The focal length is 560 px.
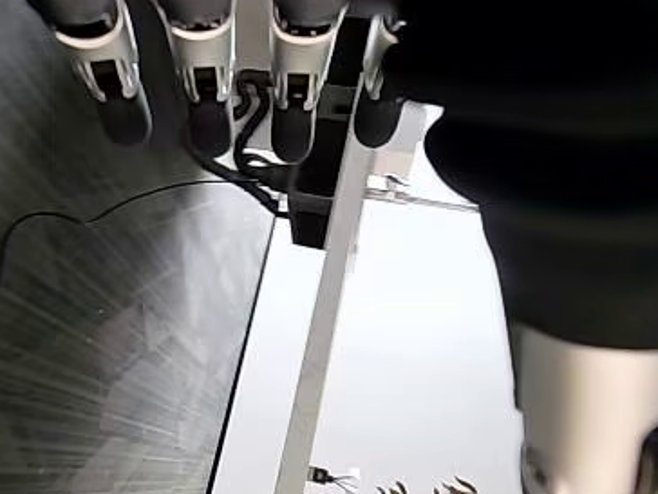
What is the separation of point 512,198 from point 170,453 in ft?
8.122

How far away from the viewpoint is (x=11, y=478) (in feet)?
3.736

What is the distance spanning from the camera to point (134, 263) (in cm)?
152.5

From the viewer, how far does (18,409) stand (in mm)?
1115

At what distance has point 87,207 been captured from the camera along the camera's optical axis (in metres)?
1.216

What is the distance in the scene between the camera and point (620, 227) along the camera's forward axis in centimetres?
8.1

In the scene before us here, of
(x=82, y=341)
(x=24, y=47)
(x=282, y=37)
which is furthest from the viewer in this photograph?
(x=82, y=341)

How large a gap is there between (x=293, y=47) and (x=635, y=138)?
0.276 ft

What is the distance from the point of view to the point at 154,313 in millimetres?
1753

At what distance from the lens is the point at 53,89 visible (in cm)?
101.0

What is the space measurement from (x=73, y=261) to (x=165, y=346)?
2.591 feet

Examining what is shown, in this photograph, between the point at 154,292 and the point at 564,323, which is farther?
the point at 154,292

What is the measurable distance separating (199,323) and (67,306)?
3.514ft

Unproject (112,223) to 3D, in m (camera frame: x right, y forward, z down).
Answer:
(-0.519, 1.342, -0.055)

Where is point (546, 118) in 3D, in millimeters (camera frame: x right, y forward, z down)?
(28, 76, -16)

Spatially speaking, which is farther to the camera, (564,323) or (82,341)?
(82,341)

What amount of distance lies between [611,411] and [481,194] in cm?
11.0

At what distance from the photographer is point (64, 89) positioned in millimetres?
1042

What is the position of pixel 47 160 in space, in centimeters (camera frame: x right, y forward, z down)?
(-51.8, 103.5, -15.9)

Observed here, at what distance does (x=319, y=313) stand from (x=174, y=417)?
53.91 inches

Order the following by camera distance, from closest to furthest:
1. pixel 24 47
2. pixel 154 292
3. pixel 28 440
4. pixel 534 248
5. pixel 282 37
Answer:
pixel 534 248 → pixel 282 37 → pixel 24 47 → pixel 28 440 → pixel 154 292

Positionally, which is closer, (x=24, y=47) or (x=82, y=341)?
(x=24, y=47)

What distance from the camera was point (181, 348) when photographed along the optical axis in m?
2.119
